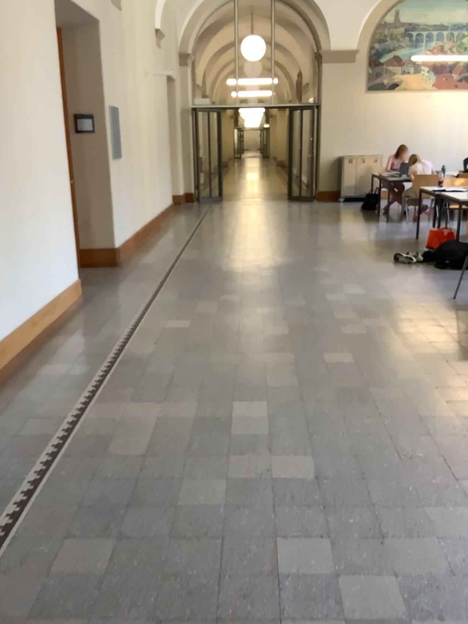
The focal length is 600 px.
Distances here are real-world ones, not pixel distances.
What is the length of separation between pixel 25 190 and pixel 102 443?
212 centimetres

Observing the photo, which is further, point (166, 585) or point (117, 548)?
point (117, 548)

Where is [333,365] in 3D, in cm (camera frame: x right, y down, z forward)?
(65, 35, 393)

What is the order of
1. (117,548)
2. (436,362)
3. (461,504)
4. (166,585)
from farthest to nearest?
(436,362)
(461,504)
(117,548)
(166,585)

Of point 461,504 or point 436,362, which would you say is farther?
point 436,362

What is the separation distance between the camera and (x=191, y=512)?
2424mm

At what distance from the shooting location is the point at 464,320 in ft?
15.7

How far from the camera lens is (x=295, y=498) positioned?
8.22 feet

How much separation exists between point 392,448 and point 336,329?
1827 millimetres

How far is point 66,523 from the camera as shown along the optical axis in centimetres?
236

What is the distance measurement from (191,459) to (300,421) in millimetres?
672

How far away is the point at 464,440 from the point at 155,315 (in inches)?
110

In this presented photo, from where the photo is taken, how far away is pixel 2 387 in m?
3.70

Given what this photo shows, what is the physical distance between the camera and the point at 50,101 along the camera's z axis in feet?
15.3

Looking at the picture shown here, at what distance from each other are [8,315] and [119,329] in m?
0.97

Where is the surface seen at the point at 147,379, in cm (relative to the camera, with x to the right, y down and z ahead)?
(-54, 42, 376)

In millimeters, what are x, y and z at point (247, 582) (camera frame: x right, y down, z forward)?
(46, 913, 2045)

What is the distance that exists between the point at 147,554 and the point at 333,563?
668 mm

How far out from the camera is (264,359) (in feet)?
13.3

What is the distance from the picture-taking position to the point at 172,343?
14.4ft

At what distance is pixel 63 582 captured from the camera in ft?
6.75

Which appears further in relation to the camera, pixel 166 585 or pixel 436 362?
pixel 436 362

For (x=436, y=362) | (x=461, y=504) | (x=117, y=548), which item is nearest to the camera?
(x=117, y=548)
